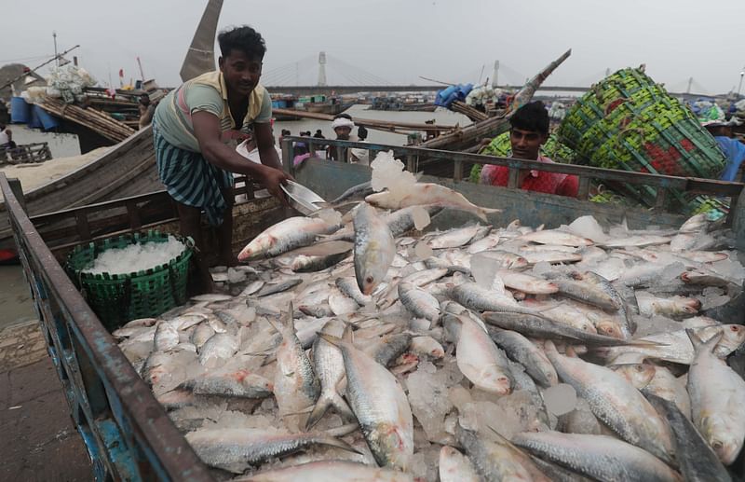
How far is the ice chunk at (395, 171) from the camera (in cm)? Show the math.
Edge pixels: (370, 179), (417, 179)
Actual span ≈ 29.1 cm
Span in the image = 417 - 370 = 47 px
Focal length ≈ 410 px
Distance = focal length * actual span / span in the image = 410 * 29.1 / 47 = 253.9 cm
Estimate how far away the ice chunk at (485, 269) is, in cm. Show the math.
Edge pixels: (485, 255), (485, 287)
Actual span ≈ 18.7 cm
Span in the image = 287 - 255 = 32 px
Distance = focal length * actual span / span in the image = 410 * 18.7 / 32 = 239.6 cm
